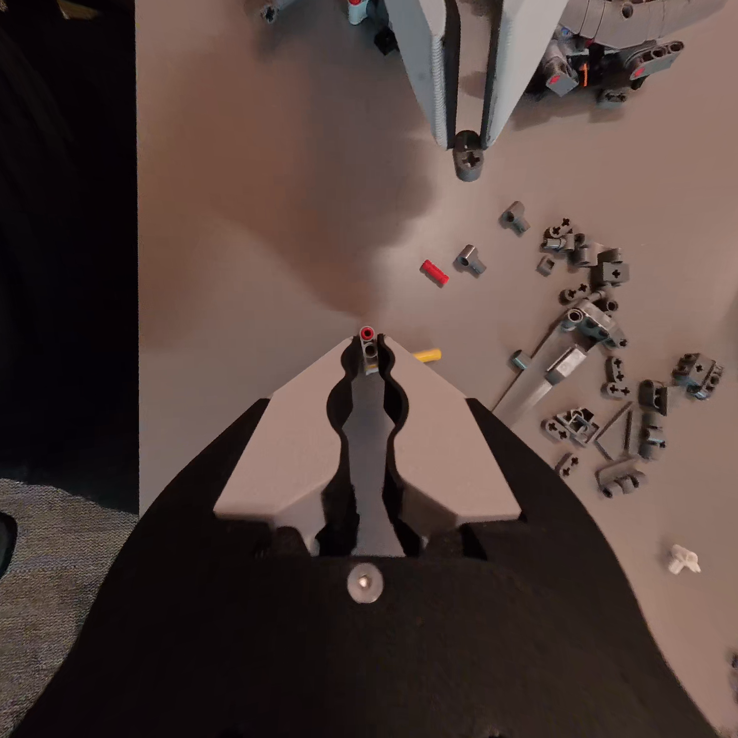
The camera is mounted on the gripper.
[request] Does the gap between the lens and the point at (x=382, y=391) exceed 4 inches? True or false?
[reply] true
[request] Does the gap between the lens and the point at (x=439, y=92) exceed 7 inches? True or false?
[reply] false
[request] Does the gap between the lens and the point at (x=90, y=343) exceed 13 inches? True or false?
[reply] false
